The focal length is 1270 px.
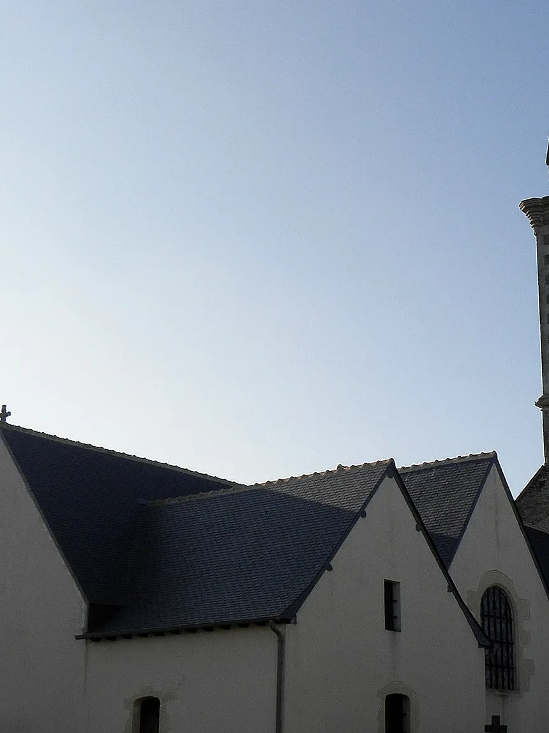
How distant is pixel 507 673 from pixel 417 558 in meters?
4.53

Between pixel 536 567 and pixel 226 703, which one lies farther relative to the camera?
pixel 536 567

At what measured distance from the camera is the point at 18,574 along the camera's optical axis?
87.0ft

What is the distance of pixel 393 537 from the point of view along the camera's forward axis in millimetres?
25379

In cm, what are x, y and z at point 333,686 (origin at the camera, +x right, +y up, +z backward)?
(109, -584, -2338)

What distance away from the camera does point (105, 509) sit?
27.8 metres

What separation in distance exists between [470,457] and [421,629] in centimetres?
548

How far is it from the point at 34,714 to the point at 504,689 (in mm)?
10168

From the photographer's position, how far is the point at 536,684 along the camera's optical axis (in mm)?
28875

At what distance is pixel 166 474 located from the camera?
30.6 metres

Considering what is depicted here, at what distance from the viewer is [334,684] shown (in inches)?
922

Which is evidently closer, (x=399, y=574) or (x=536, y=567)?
(x=399, y=574)

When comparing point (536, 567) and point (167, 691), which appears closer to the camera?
point (167, 691)

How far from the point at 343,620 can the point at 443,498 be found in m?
6.24

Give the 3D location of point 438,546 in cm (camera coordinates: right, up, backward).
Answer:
(357, -390, -2757)

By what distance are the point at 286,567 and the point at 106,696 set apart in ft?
14.0

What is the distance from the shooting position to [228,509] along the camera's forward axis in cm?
2704

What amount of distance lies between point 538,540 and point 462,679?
417 inches

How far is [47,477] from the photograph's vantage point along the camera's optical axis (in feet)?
90.2

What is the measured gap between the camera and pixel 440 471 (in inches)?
1182

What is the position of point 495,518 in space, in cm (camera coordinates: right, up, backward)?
(508, -349, -2907)
